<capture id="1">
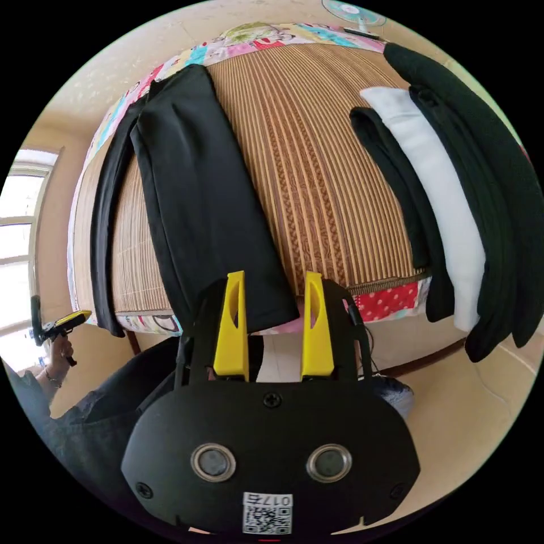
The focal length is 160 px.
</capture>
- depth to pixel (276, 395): 46 millimeters
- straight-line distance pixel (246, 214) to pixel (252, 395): 156 millimeters
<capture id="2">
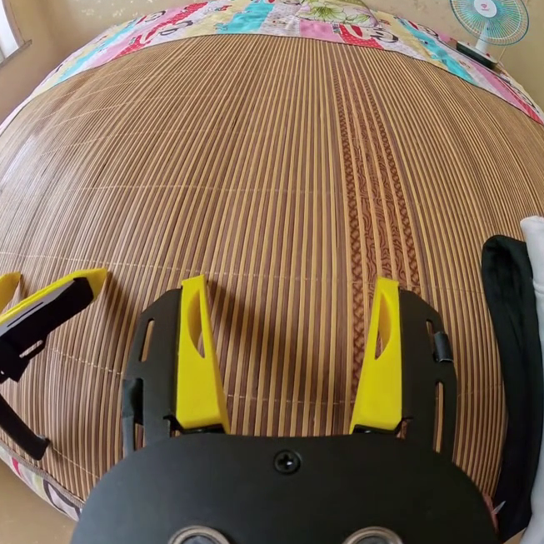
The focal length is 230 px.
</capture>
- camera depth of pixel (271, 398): 109 millimeters
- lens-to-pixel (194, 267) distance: 136 millimeters
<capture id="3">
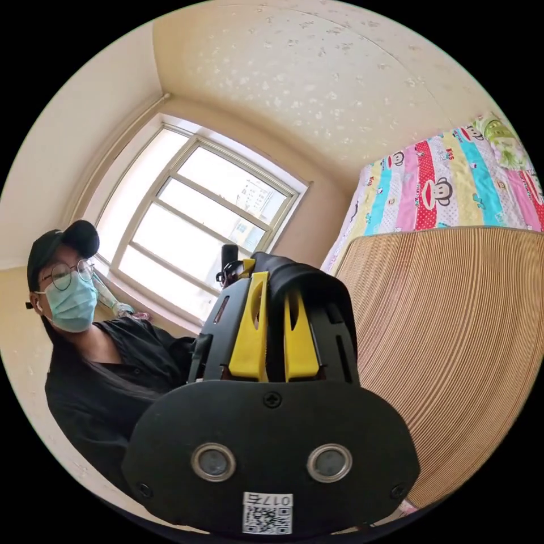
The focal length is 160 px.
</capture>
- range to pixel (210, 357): 63 millimeters
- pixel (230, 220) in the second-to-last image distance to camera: 147 millimeters
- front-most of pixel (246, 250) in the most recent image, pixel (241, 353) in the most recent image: pixel (241, 353) in the most recent image
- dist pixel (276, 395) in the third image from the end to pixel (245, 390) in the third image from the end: 11 millimeters
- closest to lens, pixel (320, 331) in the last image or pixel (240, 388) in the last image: pixel (240, 388) in the last image
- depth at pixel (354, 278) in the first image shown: 155 millimeters
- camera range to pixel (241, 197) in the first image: 158 millimeters
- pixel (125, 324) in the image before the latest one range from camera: 124 millimeters
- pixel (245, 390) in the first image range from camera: 47 millimeters
